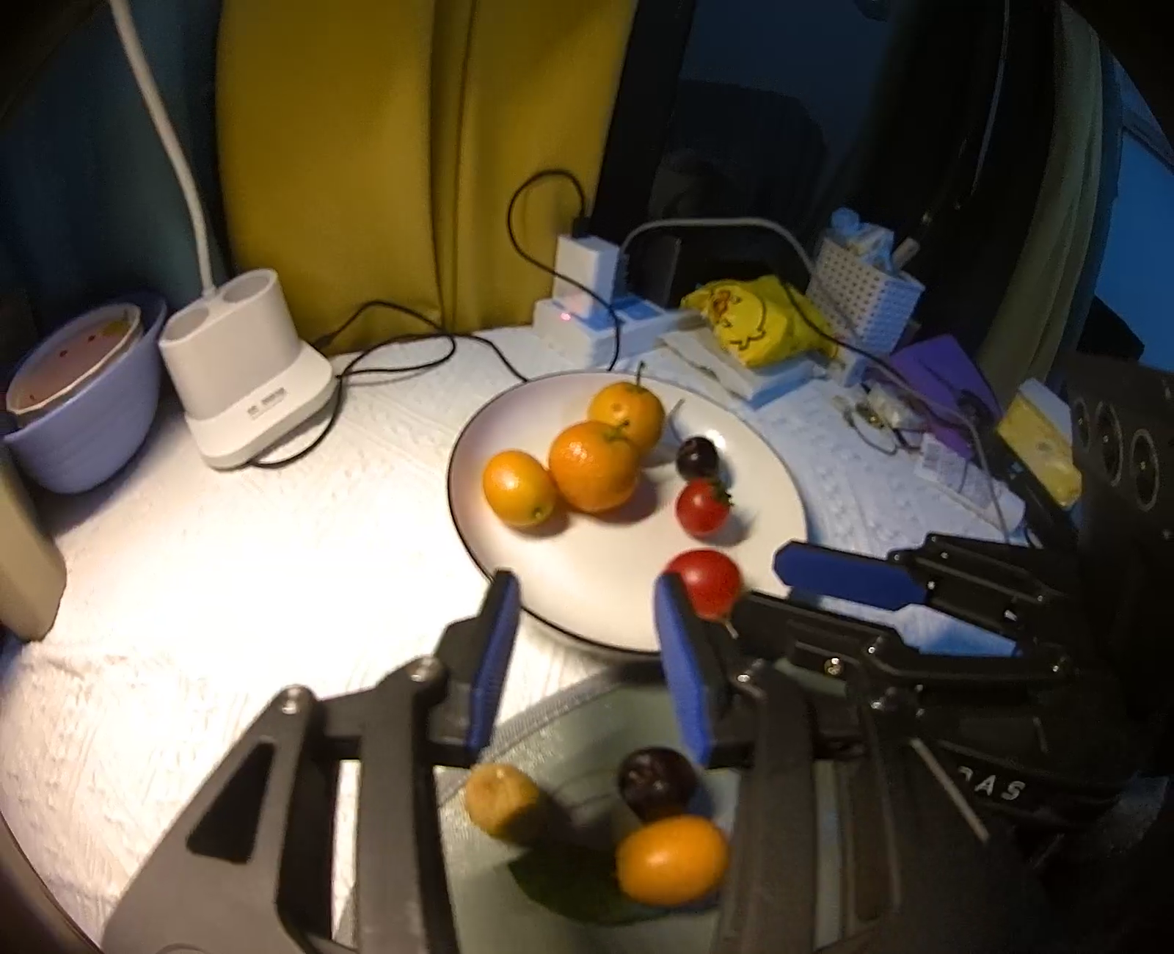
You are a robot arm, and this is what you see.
Give the depth of the dark fruit located at 658,780 relative to the camera.
=> 11.8 cm.
What width must the gripper clear to close on the red tomato located at 703,505?
=> 2.7 cm.
Give the depth of the red tomato located at 703,505 relative to the camera.
=> 20.1 cm.
How far back from the lens is the white plate located at 585,571?
=> 19.9 cm.
